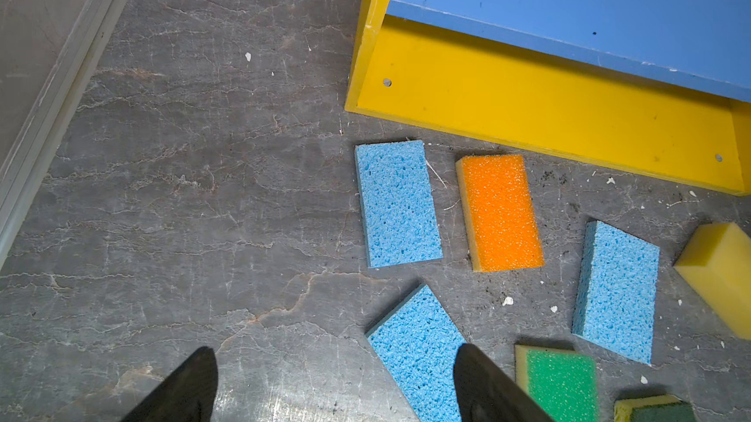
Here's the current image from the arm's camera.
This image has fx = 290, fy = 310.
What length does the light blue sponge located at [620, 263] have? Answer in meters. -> about 0.119 m
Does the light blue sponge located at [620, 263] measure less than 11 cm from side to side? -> yep
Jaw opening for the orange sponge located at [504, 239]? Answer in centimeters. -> about 7.4 cm
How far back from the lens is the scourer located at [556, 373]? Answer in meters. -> about 0.275 m
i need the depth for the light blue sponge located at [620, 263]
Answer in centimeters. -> about 31.4 cm
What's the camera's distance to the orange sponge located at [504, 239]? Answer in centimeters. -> about 29.8 cm
